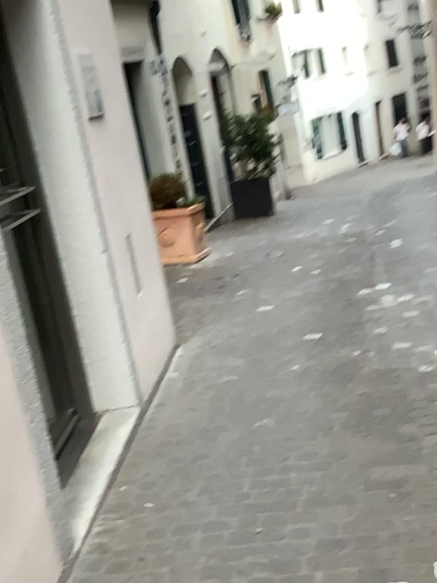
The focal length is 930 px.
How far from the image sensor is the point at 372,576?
273 cm

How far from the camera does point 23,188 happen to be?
13.8ft

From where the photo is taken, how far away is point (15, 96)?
164 inches

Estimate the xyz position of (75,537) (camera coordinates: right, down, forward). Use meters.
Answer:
(-0.48, 0.83, 3.19)

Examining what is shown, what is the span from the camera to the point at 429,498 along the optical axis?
10.4 ft

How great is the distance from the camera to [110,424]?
4.23m

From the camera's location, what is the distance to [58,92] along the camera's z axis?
4.18 m

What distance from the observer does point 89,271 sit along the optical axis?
428 cm

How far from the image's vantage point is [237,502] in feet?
11.1

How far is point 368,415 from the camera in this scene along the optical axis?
4023 millimetres
